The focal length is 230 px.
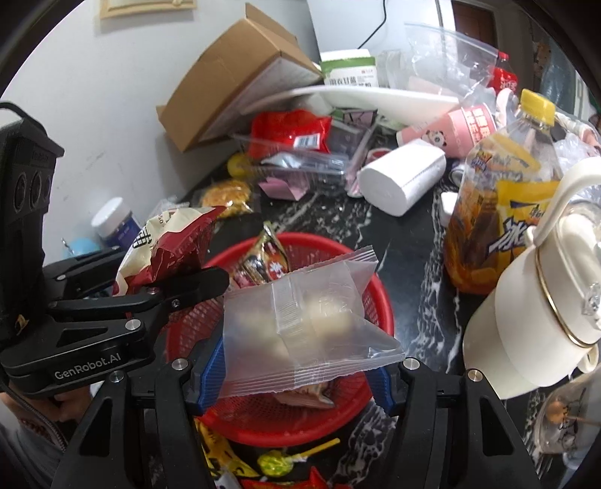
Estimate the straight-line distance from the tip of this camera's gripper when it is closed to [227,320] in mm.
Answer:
42

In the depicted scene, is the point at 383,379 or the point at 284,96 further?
the point at 284,96

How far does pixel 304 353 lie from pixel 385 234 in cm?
21.8

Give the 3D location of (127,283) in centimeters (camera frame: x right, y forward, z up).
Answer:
(-8.8, 9.7, -1.4)

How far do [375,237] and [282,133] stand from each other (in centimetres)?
22.7

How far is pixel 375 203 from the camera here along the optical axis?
29.5cm

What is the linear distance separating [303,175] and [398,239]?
0.539 ft

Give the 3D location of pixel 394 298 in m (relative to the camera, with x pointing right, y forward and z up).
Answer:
(0.098, 0.213, -0.041)

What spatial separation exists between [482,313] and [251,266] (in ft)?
0.627

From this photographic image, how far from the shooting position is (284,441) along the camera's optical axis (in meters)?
0.105

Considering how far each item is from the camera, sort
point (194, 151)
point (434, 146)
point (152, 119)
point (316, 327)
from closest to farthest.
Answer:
1. point (316, 327)
2. point (434, 146)
3. point (152, 119)
4. point (194, 151)

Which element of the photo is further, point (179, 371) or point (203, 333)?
point (203, 333)

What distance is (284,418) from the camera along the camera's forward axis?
0.479ft

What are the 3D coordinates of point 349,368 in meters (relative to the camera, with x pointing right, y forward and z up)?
(0.020, 0.077, -0.041)

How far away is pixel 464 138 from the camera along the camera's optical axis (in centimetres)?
24.4

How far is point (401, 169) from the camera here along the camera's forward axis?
251mm

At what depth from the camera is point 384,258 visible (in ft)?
0.804

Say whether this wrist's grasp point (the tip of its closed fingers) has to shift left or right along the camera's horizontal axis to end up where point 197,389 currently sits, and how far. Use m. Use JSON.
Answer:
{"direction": "left", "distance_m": 0.034}

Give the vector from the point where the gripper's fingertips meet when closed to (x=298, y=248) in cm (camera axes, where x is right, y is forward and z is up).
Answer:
(0.1, 8.2, 4.4)

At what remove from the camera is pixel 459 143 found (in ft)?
0.842

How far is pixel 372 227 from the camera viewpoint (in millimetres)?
278

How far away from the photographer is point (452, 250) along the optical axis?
0.618 ft

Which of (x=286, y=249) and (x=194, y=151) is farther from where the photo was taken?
(x=194, y=151)

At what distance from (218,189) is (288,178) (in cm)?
12.3

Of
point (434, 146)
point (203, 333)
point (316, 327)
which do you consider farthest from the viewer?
point (434, 146)

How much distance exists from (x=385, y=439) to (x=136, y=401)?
0.177 meters

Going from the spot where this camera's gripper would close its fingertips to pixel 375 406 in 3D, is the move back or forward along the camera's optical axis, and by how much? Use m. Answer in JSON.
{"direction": "forward", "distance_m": 0.024}
